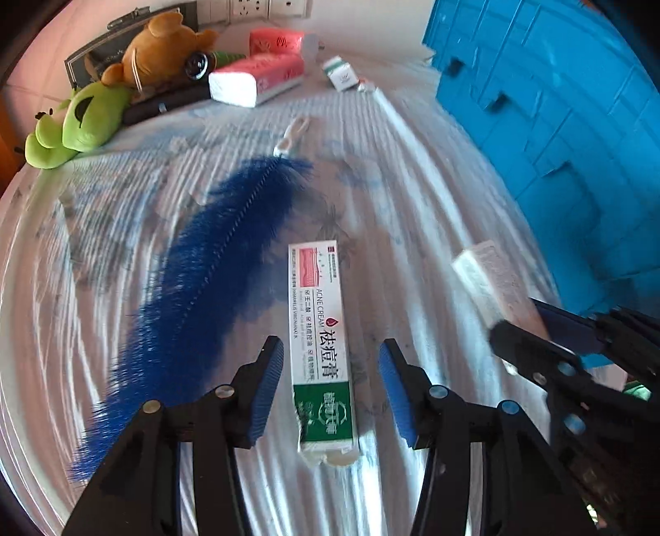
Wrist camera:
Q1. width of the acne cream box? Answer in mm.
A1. Best guess: 32 millimetres.

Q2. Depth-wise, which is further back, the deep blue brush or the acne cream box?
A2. Looks like the deep blue brush.

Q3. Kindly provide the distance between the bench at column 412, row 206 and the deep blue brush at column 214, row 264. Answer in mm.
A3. roughly 173 millimetres

